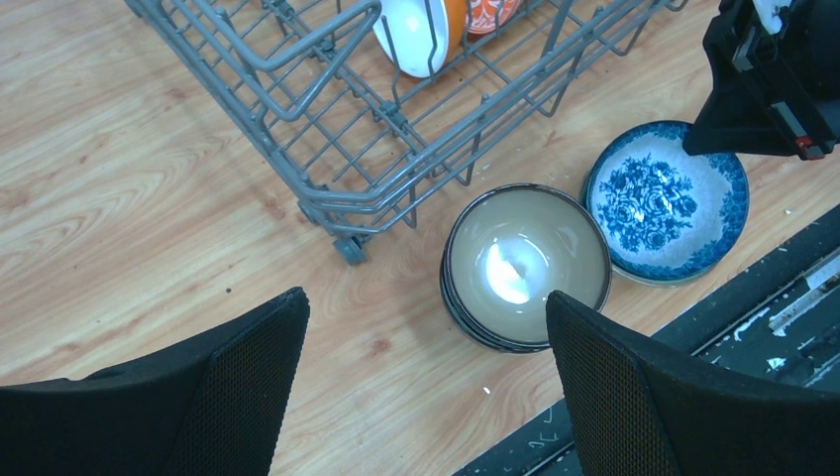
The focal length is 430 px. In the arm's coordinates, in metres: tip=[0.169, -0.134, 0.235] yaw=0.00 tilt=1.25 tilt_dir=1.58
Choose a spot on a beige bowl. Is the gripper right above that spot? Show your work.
Beige bowl: at (526, 245)
Spot straight below the gripper: (434, 364)
Error right in the picture ~ 0.072 m
Error up in the picture ~ 0.084 m
Picture right, in the arm's axes = (cos(yaw), sin(yaw)) = (cos(0.00), sin(0.00)) = (1.000, 0.000)
Picture up, in the arm's axes = (-sin(yaw), cos(yaw)) = (0.000, 1.000)
Move = error right * picture right + error up * picture up = 0.072 * (1.000, 0.000) + 0.084 * (0.000, 1.000) = (0.072, 0.084) m
New position = tip + move = (0.169, -0.134) + (0.072, 0.084) = (0.241, -0.050) m
Distance to move = sqrt(0.072**2 + 0.084**2) = 0.111 m
Lined up (within 0.02 m)? 0.111 >= 0.02, so no
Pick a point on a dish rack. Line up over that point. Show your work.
Dish rack: at (348, 124)
Spot straight below the gripper: (434, 364)
Error right in the picture ~ -0.082 m
Error up in the picture ~ 0.209 m
Picture right, in the arm's axes = (cos(yaw), sin(yaw)) = (cos(0.00), sin(0.00)) = (1.000, 0.000)
Picture up, in the arm's axes = (-sin(yaw), cos(yaw)) = (0.000, 1.000)
Move = error right * picture right + error up * picture up = -0.082 * (1.000, 0.000) + 0.209 * (0.000, 1.000) = (-0.082, 0.209) m
New position = tip + move = (0.169, -0.134) + (-0.082, 0.209) = (0.087, 0.075) m
Distance to move = sqrt((-0.082)**2 + 0.209**2) = 0.225 m
Lined up already (within 0.02 m)? 0.225 >= 0.02, so no
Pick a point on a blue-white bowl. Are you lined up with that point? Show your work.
Blue-white bowl: at (666, 197)
Spot straight below the gripper: (434, 364)
Error right in the picture ~ 0.184 m
Error up in the picture ~ 0.123 m
Picture right, in the arm's axes = (cos(yaw), sin(yaw)) = (cos(0.00), sin(0.00)) = (1.000, 0.000)
Picture up, in the arm's axes = (-sin(yaw), cos(yaw)) = (0.000, 1.000)
Move = error right * picture right + error up * picture up = 0.184 * (1.000, 0.000) + 0.123 * (0.000, 1.000) = (0.184, 0.123) m
New position = tip + move = (0.169, -0.134) + (0.184, 0.123) = (0.353, -0.011) m
Distance to move = sqrt(0.184**2 + 0.123**2) = 0.221 m
Lined up (within 0.02 m)? 0.221 >= 0.02, so no
